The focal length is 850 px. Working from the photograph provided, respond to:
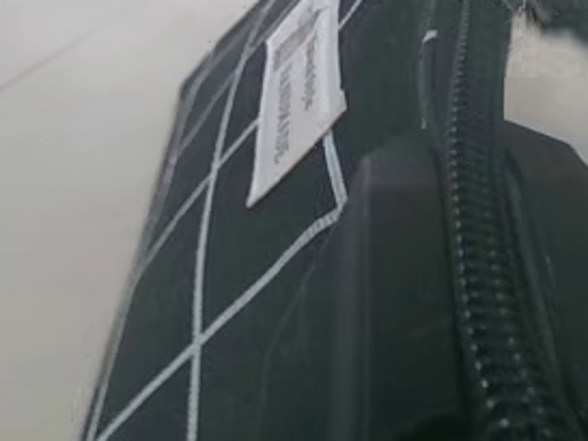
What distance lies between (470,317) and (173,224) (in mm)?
134

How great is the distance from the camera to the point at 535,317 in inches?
2.50

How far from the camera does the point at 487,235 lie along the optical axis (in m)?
0.068

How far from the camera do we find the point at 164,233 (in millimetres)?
194

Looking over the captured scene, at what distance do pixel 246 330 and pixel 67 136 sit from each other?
17.5 centimetres

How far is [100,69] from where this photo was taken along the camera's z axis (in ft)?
1.028

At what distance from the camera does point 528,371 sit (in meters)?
0.061

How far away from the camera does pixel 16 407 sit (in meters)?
0.196

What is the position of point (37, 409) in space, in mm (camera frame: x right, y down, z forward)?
(-54, 40, 194)

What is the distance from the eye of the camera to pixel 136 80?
30.2 centimetres

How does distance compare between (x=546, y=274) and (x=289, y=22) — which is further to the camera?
(x=289, y=22)

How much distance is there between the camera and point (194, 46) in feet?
1.031

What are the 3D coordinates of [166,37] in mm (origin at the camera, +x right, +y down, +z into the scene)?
(-48, -70, 324)

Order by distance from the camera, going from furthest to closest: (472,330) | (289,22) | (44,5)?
(44,5)
(289,22)
(472,330)

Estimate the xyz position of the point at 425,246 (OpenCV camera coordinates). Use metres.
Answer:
(0.011, 0.002, 0.068)

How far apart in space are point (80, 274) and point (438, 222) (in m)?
0.171

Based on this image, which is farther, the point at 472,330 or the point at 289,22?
the point at 289,22

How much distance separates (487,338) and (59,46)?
0.303 m

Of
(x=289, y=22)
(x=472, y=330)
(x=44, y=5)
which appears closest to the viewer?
(x=472, y=330)

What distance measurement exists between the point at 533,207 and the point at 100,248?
0.580 ft

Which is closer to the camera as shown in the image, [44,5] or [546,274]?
[546,274]

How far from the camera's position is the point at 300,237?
0.398 ft

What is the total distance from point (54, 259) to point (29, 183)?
0.040 meters
